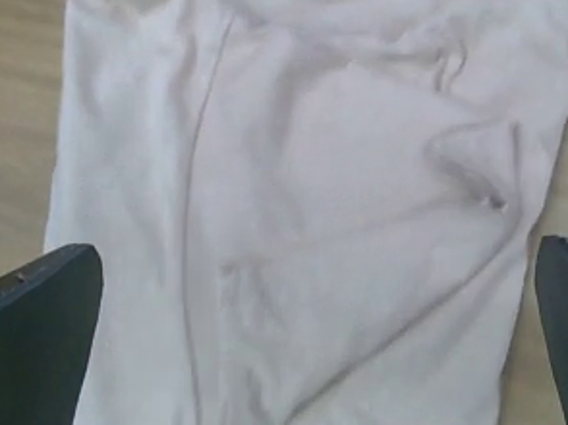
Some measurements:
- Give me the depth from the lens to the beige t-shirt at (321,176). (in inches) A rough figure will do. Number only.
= 14
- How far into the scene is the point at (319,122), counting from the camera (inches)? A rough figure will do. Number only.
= 14
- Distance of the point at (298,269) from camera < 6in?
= Nope
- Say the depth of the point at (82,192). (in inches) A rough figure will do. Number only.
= 15
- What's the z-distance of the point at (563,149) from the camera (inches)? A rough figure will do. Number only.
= 12
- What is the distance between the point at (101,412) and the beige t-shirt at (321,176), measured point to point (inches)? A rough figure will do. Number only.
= 6
